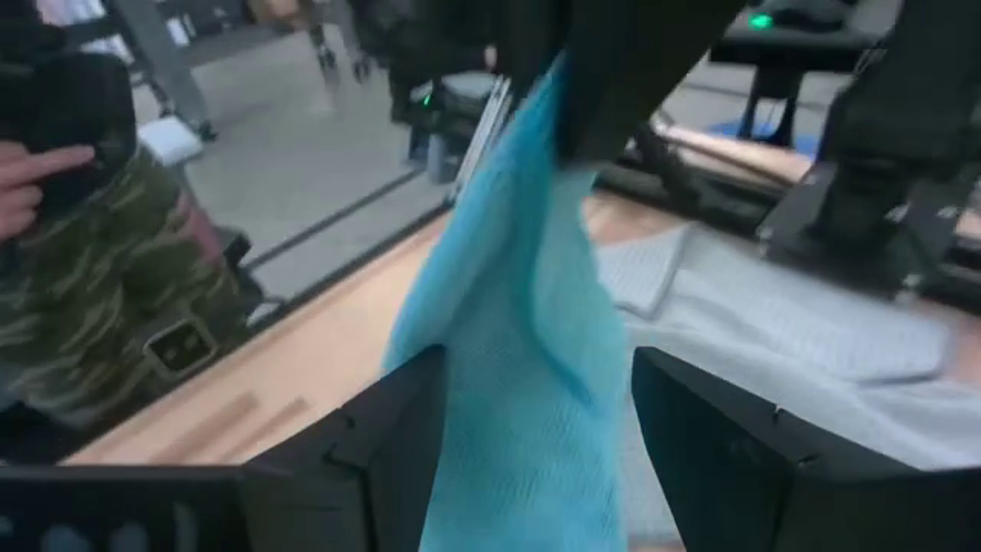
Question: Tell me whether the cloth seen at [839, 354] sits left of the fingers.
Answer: Nope.

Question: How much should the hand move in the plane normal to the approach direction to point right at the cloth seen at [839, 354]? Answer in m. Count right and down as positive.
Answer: 0.234, 0.117

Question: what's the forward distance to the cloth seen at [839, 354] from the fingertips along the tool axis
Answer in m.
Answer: 0.212

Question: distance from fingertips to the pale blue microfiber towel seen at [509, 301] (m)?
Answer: 0.017

